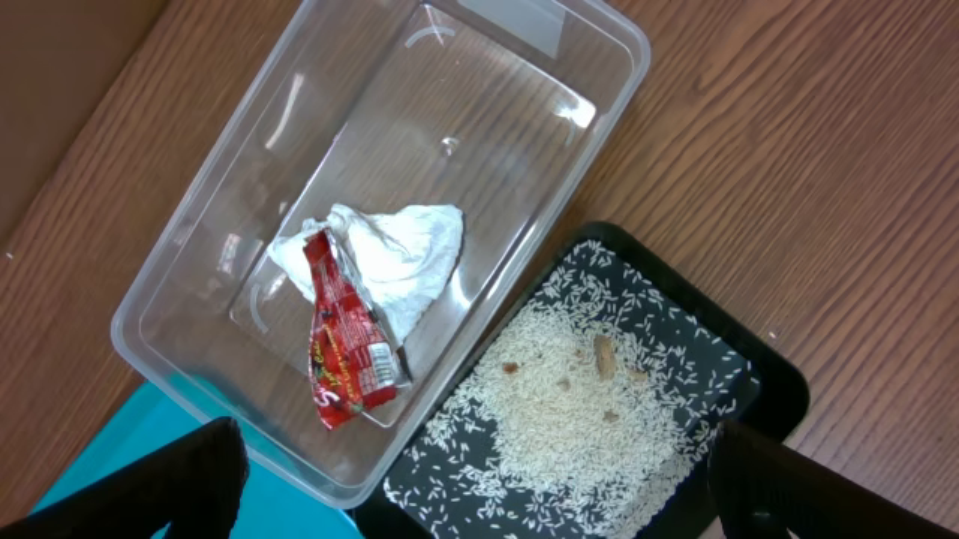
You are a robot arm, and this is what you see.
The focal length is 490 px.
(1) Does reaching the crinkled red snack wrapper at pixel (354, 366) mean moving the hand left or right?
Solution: To line up with the crinkled red snack wrapper at pixel (354, 366), the gripper must shift left.
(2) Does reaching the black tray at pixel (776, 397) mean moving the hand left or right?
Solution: To line up with the black tray at pixel (776, 397), the gripper must shift right.
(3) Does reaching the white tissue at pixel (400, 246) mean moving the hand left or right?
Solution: To line up with the white tissue at pixel (400, 246), the gripper must shift left.
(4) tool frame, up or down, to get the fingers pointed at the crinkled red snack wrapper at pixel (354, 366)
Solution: For pointing at the crinkled red snack wrapper at pixel (354, 366), the required vertical shift in the gripper frame is down.
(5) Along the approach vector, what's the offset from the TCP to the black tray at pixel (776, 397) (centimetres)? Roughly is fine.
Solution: In the pointing direction, the distance still to close between the jaws and the black tray at pixel (776, 397) is 19 centimetres.
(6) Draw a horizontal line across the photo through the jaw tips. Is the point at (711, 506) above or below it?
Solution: The point at (711, 506) appears below the jaw tips in the photo.
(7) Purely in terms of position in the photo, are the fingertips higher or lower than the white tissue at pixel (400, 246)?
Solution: The fingertips are lower in the photo.
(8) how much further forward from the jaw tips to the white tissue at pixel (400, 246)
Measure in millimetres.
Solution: Measured along the approach axis, the fingertips are short of the white tissue at pixel (400, 246) by 250 millimetres.
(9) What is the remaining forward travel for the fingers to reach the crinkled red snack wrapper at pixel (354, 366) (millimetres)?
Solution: The remaining forward travel before the fingers are even with the crinkled red snack wrapper at pixel (354, 366) is 210 millimetres.
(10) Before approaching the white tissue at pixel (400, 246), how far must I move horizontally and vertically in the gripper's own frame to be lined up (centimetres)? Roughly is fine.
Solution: In the end effector's frame, pointing the fingers straight at the white tissue at pixel (400, 246) calls for a shift of 5 centimetres to the left and 6 centimetres down.
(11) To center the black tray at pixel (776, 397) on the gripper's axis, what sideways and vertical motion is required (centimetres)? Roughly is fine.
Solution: Aligning the claw with the black tray at pixel (776, 397) in the tool frame takes 20 centimetres to the right and 14 centimetres down.
